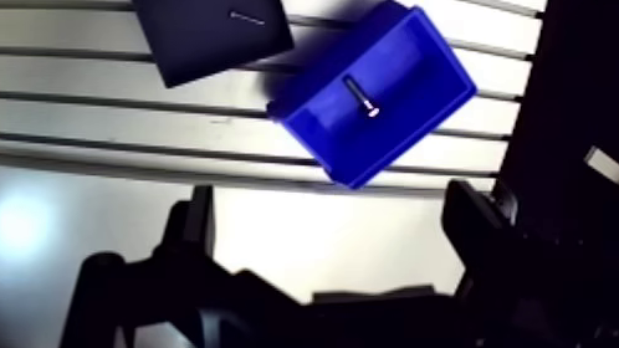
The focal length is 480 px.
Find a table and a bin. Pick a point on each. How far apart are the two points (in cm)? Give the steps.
Table: pixel (34, 149), depth ≈ 49.9 cm
Bin: pixel (320, 137), depth ≈ 47.8 cm
Gap across the image ≈ 31.2 cm
Depth gap = 49.9 - 47.8 = 2.1 cm
Distance = √(gap across the image² + depth gap²) = √(31.2² + 2.1²) = 31.3 cm
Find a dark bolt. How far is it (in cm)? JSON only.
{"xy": [362, 100], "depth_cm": 46.6}
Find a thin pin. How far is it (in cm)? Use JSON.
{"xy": [246, 18], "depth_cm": 42.9}
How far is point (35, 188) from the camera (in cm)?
50.5
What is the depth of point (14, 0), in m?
0.43
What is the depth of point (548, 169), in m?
1.66
